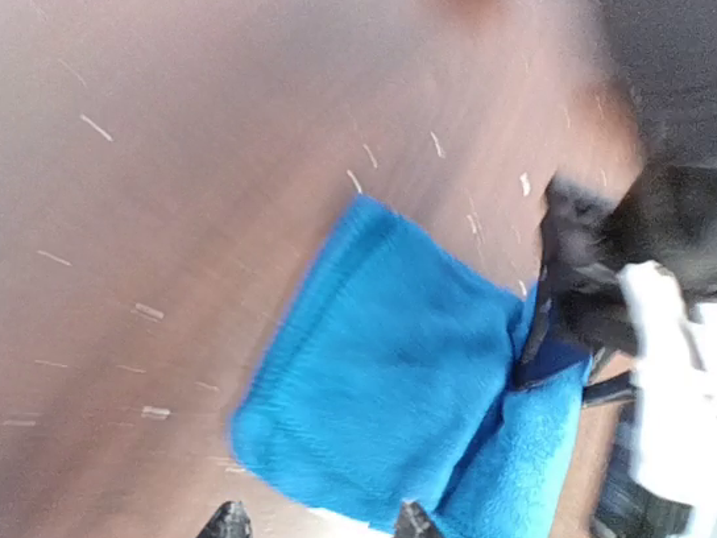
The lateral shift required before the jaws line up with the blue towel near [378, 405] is 1.1 inches to the right.
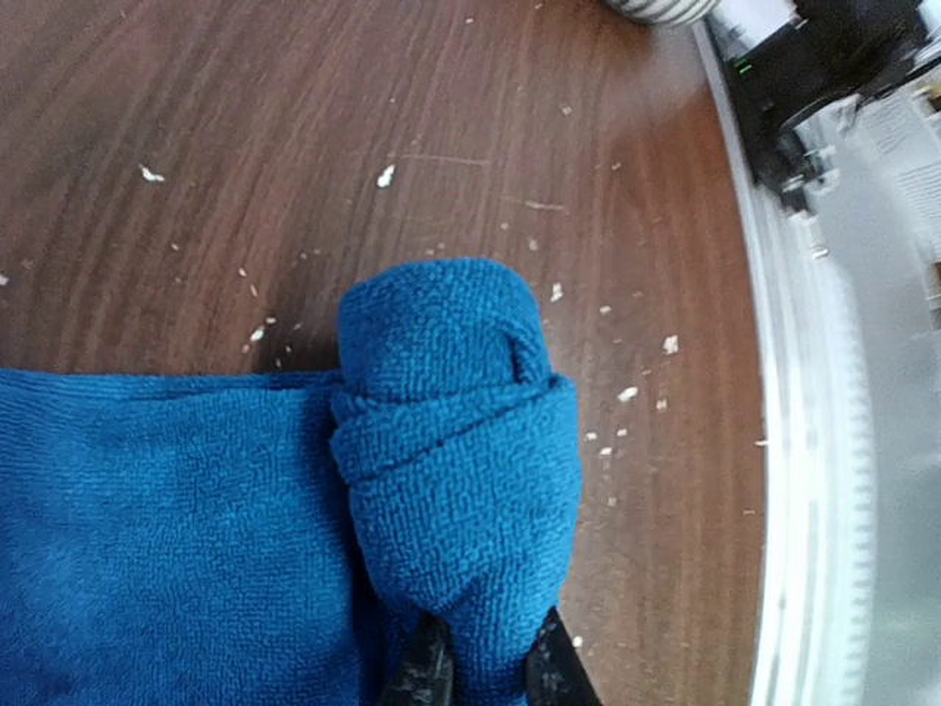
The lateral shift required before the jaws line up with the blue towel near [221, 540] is 2.0 inches to the left.
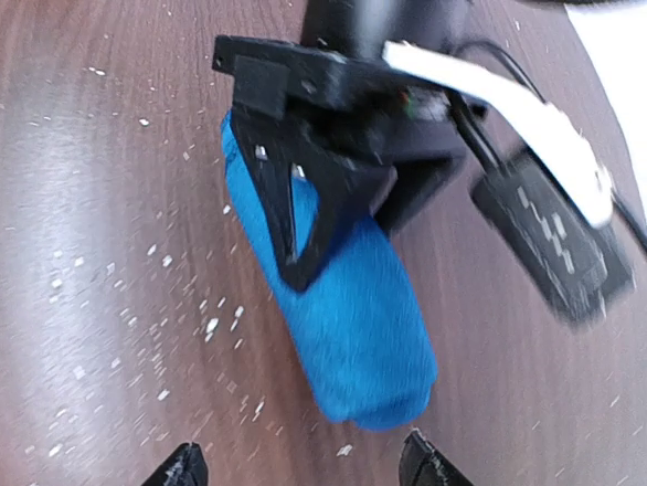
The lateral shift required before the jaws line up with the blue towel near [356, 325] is 0.8 inches to the right.
